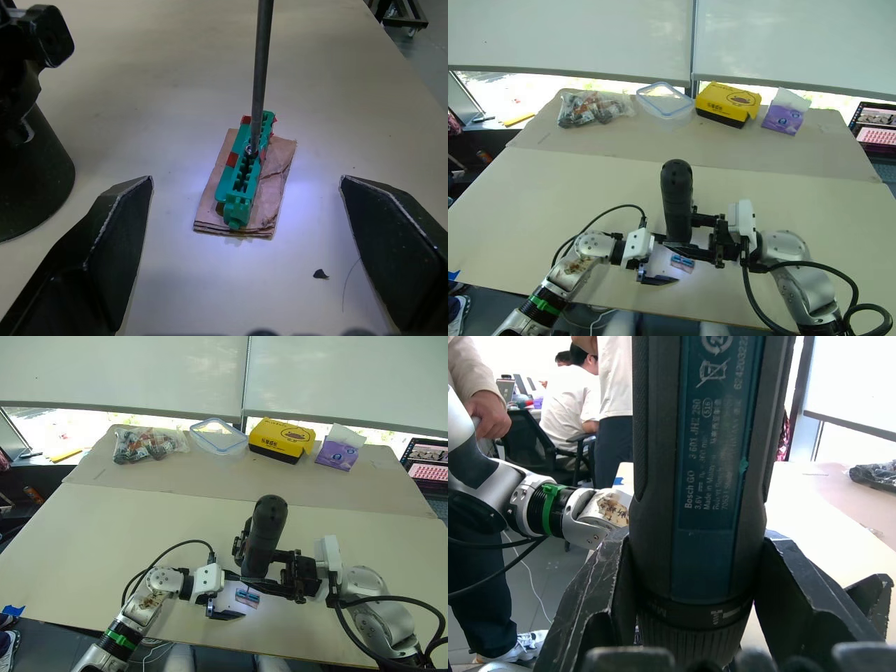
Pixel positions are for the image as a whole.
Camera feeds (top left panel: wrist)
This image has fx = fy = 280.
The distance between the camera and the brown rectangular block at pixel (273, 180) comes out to 107 mm.
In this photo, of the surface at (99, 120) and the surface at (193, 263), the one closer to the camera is the surface at (193, 263).
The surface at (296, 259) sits 89 mm from the camera.
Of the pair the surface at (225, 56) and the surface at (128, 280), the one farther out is the surface at (225, 56).
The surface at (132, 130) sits 129 mm from the camera.
